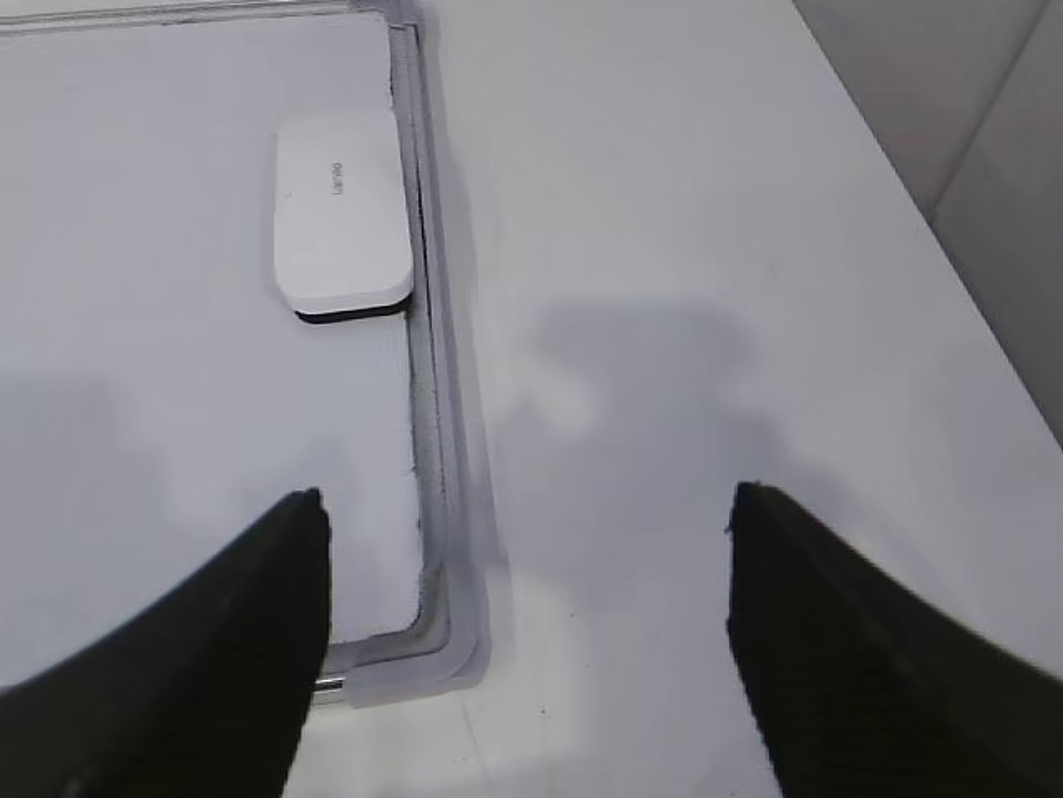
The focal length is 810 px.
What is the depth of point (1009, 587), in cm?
32.2
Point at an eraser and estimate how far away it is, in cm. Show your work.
Location: (339, 208)
Endpoints: (275, 221), (405, 207)
Size in pixels = √((405 - 275)² + (221 - 207)²) = 131 px
Physical size ≈ 6.0 cm
Distance = focal length × physical size / size in pixels = 810 × 6.0 / 131 = 37.1 cm
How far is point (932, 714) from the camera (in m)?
0.07
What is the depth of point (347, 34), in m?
0.53
